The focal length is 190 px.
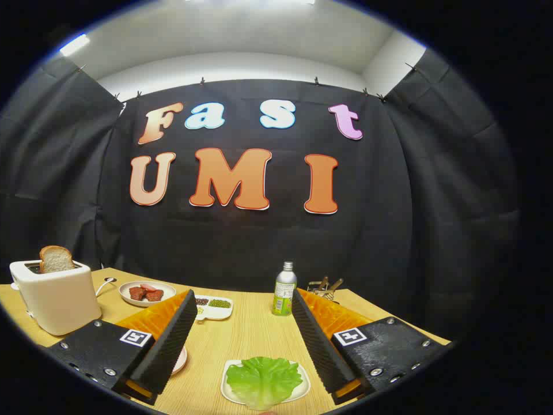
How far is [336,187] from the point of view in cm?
83.6

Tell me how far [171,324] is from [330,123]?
3.473 feet

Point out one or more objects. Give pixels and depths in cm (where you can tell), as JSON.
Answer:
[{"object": "small white tray", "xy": [228, 392]}, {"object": "greens", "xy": [264, 377]}, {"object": "bottle", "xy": [284, 297], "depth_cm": 48.0}, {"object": "toaster", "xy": [55, 300]}, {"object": "bread slice", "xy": [56, 260]}, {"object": "table", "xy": [246, 340], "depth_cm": 33.6}]

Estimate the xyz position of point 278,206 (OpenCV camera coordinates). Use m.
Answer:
(0.010, -0.007, 0.820)

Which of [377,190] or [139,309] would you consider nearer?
[139,309]

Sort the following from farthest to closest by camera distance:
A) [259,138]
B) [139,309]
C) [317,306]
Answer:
[259,138] > [139,309] > [317,306]

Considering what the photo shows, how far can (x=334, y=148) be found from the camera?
861 mm

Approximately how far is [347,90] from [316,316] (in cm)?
133.4

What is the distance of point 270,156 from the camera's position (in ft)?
2.756

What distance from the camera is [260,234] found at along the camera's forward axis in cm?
80.3

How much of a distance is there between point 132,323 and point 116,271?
87.0 cm

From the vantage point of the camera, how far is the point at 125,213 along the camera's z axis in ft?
2.682

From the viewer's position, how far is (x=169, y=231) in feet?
2.613

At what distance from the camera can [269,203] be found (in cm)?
81.8

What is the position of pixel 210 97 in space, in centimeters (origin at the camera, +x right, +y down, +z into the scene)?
(-35.6, -76.7, 89.5)

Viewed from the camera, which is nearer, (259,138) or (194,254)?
(194,254)

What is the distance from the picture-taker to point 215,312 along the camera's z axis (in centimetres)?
45.0

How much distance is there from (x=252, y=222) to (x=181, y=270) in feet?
1.451
